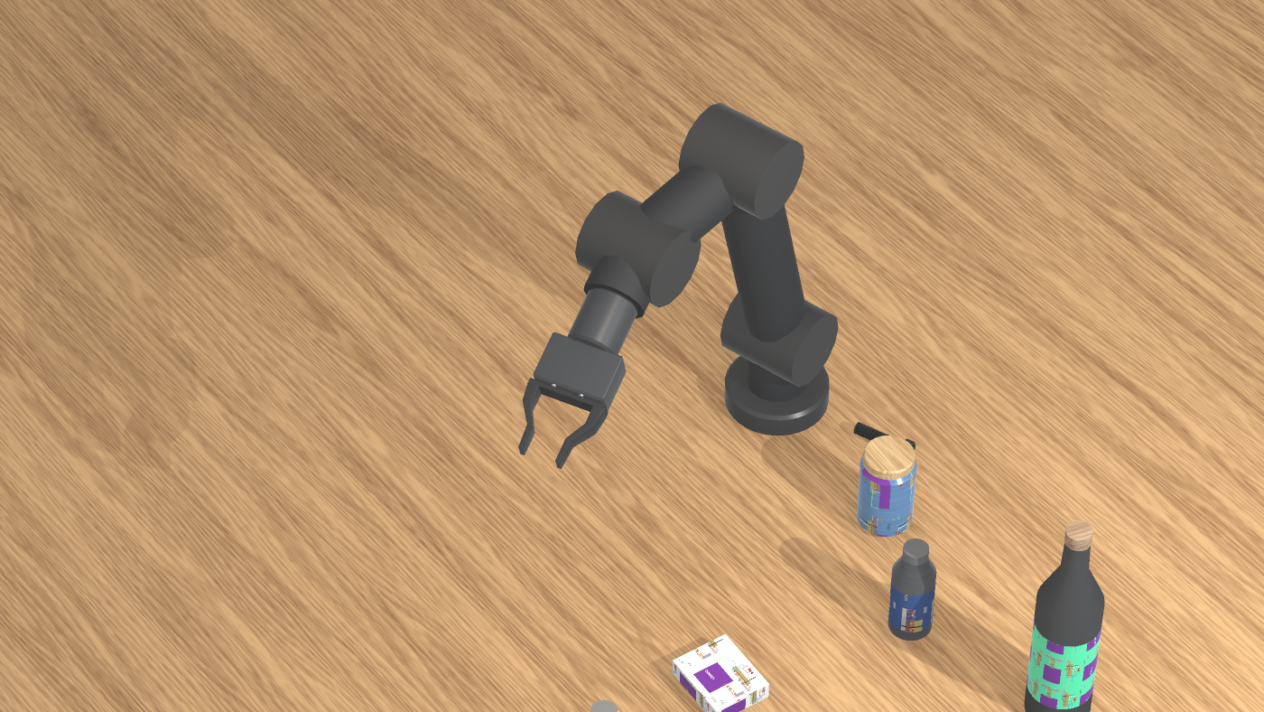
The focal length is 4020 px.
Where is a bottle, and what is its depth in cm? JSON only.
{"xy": [1066, 631], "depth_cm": 446.1}
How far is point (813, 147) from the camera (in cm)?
527.0
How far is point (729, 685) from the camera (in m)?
4.60
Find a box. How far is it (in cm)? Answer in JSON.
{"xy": [720, 677], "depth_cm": 460.8}
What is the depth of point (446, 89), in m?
5.35
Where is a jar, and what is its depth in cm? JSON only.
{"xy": [887, 486], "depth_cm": 472.2}
